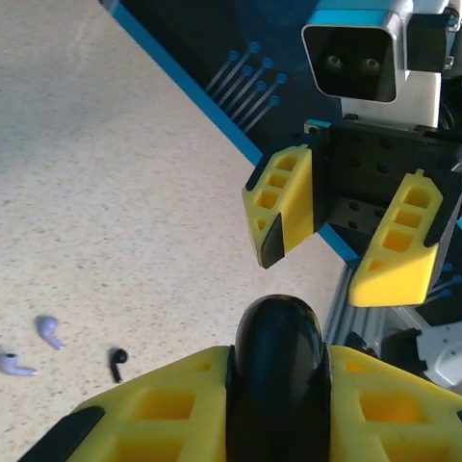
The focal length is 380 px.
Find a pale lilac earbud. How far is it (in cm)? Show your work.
Position in the image: (47, 324)
Opposite edges: (46, 316), (51, 344)
Apparent span = √((51 - 46)² + (344 - 316)²) = 28 px
True span ≈ 2.7 cm
Depth = focal length × true span / apparent span = 380 × 2.7 / 28 = 36.6 cm
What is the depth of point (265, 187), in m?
0.19
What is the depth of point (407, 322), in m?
0.81
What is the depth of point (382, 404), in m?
0.07
